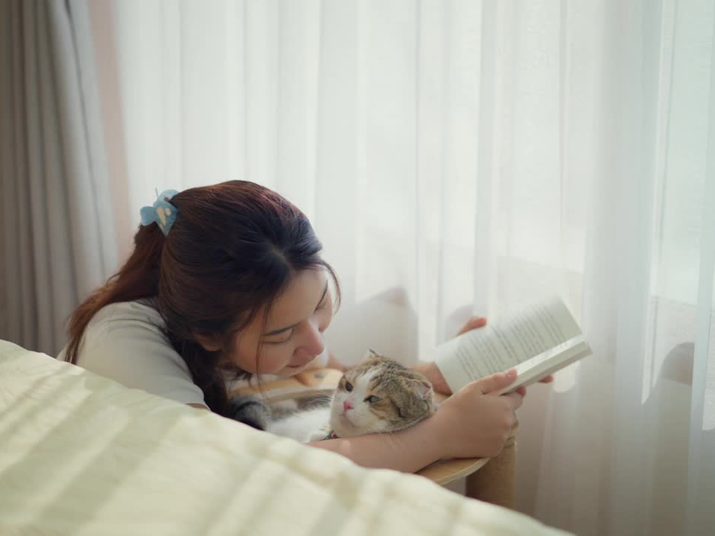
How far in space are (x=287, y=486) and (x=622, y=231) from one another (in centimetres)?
78

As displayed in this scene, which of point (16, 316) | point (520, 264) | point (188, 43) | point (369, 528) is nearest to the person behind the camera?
point (369, 528)

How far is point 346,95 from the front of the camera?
1591 millimetres

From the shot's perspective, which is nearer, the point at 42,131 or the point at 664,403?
the point at 664,403

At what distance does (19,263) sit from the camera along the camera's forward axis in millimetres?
2180

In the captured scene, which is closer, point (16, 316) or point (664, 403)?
point (664, 403)

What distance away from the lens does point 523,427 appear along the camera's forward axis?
1.49 meters

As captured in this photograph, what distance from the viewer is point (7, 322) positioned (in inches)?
88.3

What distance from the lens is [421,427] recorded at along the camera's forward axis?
1.07 m

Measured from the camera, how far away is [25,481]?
0.69 meters

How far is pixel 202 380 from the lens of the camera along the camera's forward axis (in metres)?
1.20

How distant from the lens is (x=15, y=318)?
2.21 metres

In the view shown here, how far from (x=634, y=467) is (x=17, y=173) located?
1701 millimetres

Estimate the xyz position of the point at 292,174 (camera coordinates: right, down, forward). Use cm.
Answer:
(-14, -21, 173)

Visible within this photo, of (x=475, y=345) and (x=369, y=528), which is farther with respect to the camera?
(x=475, y=345)

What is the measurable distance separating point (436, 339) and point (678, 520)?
1.74 feet

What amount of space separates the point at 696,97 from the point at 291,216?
610mm

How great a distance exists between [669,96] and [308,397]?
0.76 m

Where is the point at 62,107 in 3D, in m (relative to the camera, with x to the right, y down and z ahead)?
(-0.75, -0.41, 2.01)

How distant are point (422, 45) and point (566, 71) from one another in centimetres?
30

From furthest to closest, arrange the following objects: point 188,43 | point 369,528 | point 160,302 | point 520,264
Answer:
point 188,43 > point 520,264 > point 160,302 > point 369,528

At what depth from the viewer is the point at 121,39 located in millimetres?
2008

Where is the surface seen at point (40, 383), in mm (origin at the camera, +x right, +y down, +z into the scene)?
(-351, 127, 877)
